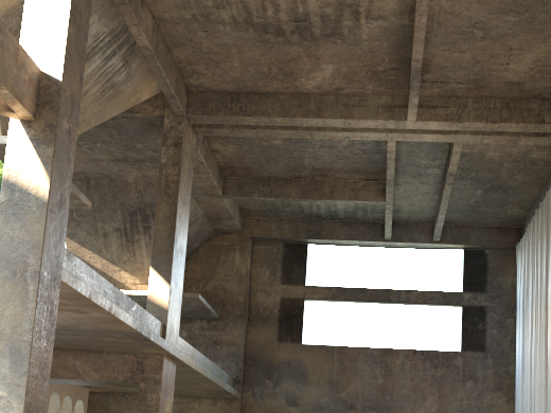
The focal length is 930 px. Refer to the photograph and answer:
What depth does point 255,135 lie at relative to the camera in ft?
66.6

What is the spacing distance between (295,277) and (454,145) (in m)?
9.21

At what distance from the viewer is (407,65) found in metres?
17.8

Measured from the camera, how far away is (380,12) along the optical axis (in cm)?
1603

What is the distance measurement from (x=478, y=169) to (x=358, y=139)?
434cm

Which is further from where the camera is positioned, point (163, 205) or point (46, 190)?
point (163, 205)

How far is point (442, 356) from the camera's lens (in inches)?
1056

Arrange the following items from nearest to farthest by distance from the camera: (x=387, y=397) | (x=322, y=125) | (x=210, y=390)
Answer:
(x=322, y=125) < (x=210, y=390) < (x=387, y=397)

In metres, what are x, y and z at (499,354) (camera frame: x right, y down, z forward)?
(6.53, 4.29, 26.66)

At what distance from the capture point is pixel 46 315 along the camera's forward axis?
11314mm

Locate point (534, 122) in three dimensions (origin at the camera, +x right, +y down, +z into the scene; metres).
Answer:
(5.16, -1.66, 18.68)

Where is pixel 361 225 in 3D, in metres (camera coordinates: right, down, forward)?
(2.59, 0.57, 27.92)

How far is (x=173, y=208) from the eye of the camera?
18966 mm

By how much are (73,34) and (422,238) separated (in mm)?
17148

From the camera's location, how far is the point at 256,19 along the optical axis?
16.6 metres

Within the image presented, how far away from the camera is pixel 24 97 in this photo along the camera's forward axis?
448 inches

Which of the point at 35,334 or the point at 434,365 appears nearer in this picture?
the point at 35,334

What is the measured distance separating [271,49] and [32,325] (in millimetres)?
8420

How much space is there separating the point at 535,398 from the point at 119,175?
457 inches

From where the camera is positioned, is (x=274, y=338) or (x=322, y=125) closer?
(x=322, y=125)

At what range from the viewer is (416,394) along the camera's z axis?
87.2 feet

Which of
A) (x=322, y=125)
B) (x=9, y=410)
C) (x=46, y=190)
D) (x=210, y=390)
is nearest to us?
(x=9, y=410)

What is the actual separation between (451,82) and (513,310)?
10787 mm
